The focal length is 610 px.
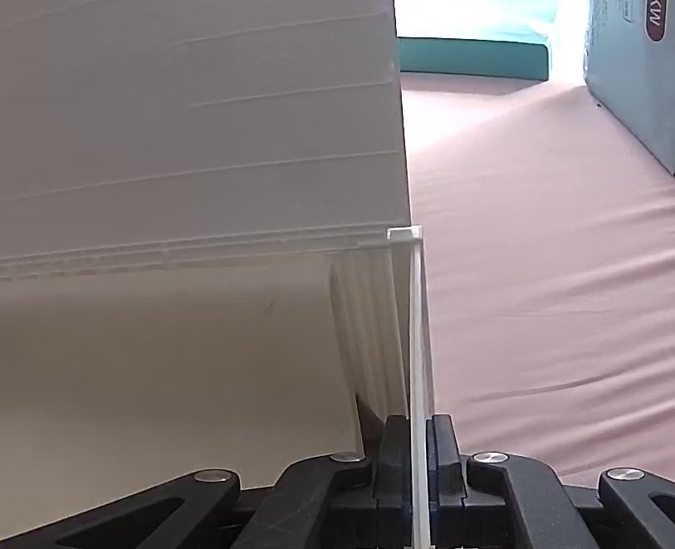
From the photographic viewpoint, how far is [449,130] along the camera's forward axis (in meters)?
0.443

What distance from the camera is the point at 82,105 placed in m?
0.158

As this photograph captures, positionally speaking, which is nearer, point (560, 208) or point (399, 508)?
point (399, 508)

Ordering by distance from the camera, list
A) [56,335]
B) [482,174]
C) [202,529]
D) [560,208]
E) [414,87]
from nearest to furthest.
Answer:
[202,529] → [56,335] → [560,208] → [482,174] → [414,87]

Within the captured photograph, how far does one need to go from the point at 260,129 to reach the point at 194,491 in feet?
0.321

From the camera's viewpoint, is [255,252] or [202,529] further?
[255,252]

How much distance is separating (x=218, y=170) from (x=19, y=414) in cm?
10.3

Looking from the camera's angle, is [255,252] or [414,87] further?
[414,87]

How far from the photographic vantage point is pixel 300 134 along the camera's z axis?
0.155 meters

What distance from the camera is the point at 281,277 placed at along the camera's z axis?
0.162m

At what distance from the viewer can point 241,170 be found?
0.159 meters

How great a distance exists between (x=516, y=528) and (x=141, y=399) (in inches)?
5.08

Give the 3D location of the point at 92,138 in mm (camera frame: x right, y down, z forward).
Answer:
(-69, -37, 160)

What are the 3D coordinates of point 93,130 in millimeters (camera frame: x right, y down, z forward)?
(-68, -39, 160)

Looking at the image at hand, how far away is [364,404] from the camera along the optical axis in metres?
0.168

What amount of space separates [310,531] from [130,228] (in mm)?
118

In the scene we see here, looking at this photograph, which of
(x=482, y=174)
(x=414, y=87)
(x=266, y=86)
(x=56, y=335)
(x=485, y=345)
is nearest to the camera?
(x=266, y=86)

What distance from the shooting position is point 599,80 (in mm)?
447

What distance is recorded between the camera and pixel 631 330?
0.259 meters

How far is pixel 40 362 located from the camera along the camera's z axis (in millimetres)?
179

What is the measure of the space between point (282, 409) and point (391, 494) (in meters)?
0.084

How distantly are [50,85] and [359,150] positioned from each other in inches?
3.56

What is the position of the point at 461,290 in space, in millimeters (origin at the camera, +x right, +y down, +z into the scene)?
(60, 8, 299)
